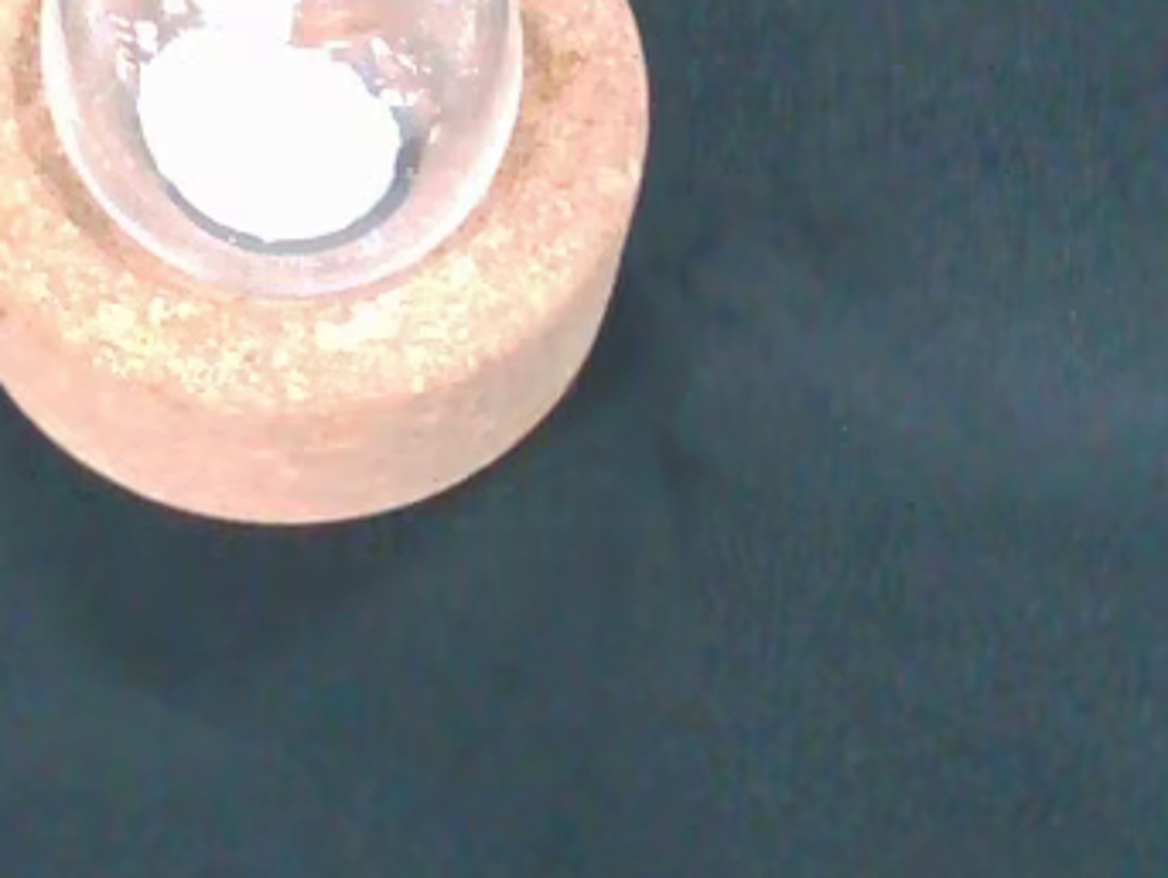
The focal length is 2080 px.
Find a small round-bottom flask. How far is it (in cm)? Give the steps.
Position in the image: (281, 18)
Opposite edges: (46, 17), (517, 17)
Size in pixels = 517 - 46 = 471 px
Actual size ≈ 4.7 cm
Depth = focal length · actual size / size in pixels = 2080 · 4.7 / 471 = 20.8 cm
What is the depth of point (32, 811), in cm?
21.9
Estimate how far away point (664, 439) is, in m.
0.24
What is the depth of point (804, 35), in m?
0.26
